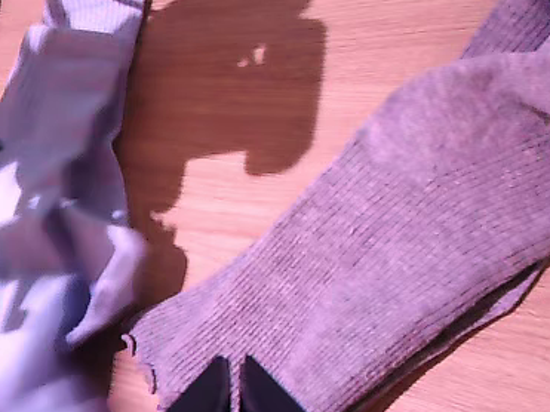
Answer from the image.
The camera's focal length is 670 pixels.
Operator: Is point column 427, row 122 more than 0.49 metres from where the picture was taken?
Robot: Nope.
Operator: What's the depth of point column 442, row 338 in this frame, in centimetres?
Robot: 23.7 centimetres.
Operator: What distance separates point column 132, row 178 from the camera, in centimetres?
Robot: Roughly 32.8 centimetres.
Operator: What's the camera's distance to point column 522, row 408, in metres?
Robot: 0.222 metres, roughly.
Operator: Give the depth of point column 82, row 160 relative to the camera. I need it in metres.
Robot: Somewhere near 0.306 metres.
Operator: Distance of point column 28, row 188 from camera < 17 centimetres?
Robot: Nope.
